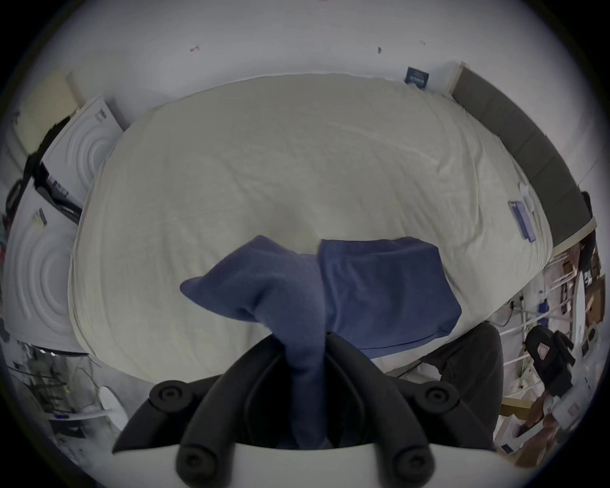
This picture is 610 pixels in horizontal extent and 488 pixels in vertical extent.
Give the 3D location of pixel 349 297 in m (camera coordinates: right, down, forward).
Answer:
(0.054, 0.065, 0.213)

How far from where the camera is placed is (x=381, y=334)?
198mm

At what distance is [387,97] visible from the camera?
1.683 feet

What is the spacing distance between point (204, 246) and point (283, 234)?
13.9 centimetres

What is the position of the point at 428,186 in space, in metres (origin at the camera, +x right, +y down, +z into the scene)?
(0.277, -0.132, 0.333)

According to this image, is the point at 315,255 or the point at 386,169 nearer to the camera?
the point at 315,255

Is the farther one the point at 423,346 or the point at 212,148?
the point at 212,148

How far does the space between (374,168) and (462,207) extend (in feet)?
0.789

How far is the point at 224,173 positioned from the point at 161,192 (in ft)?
0.549

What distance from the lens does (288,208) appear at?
303mm

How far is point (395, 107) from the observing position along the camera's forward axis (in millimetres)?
475

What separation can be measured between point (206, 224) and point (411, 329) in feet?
1.222

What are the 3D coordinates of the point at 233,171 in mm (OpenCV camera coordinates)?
(-149, -150, 334)

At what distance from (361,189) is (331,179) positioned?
0.058m

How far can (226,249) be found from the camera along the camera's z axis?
27.6 cm

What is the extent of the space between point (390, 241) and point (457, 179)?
32.4 centimetres

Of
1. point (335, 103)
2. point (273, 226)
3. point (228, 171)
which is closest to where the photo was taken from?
point (273, 226)

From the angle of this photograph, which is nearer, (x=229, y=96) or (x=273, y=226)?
(x=273, y=226)

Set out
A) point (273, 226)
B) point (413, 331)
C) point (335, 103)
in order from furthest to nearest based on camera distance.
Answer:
1. point (335, 103)
2. point (273, 226)
3. point (413, 331)

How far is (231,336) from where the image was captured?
23.0cm

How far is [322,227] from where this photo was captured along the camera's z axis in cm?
29.1

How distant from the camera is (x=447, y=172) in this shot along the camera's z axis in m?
0.357

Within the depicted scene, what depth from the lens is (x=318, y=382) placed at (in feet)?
0.221
